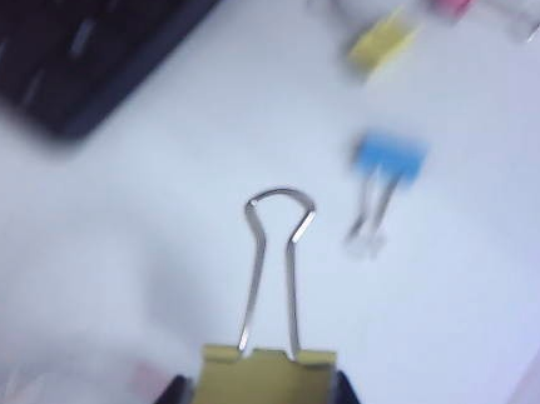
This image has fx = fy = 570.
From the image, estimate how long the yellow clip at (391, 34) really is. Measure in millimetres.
approx. 29 millimetres
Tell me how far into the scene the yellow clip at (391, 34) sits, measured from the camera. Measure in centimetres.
approx. 24.4 centimetres
